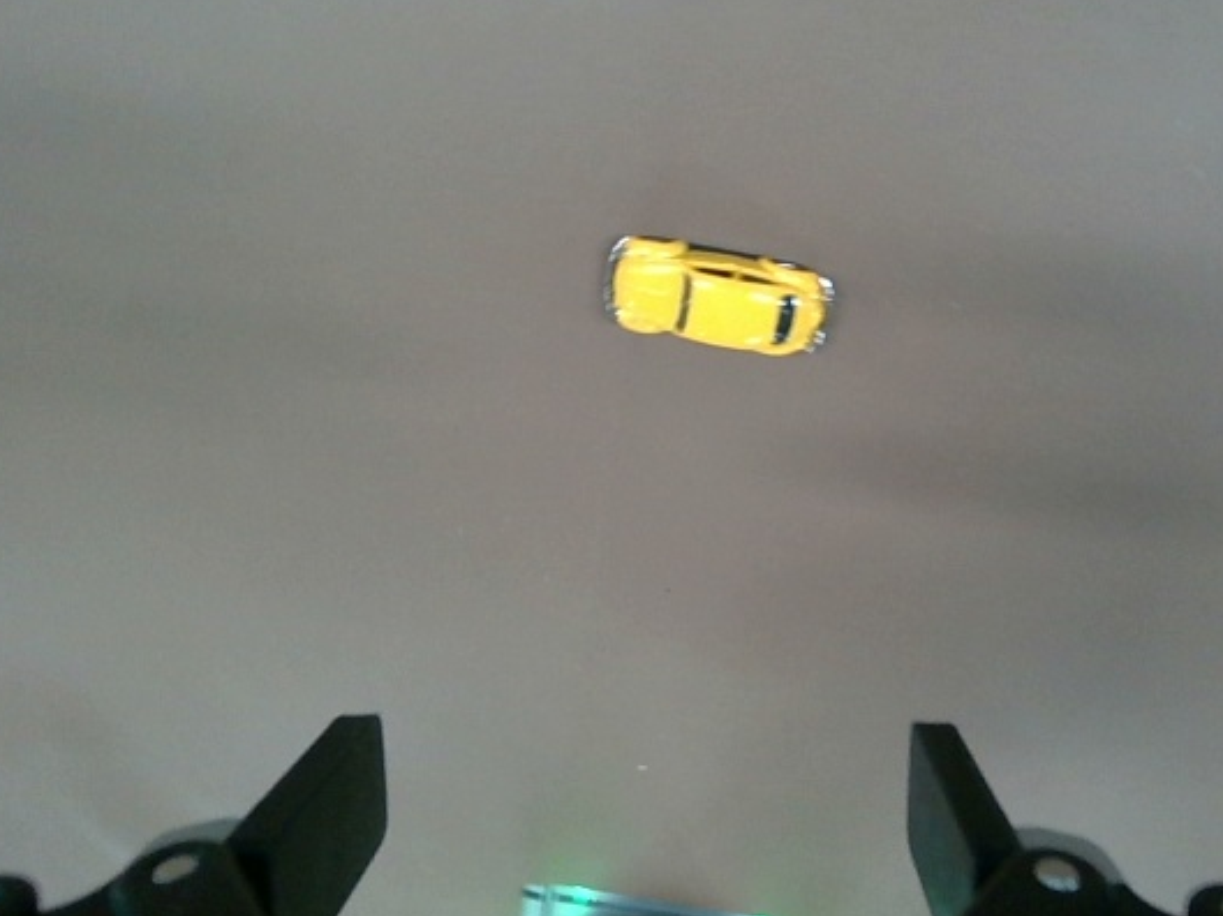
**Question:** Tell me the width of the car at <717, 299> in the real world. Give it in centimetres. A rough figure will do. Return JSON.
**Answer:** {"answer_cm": 5}

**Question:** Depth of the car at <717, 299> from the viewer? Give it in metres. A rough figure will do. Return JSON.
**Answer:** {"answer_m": 0.43}

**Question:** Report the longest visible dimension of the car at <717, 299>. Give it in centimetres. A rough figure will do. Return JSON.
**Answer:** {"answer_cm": 11}

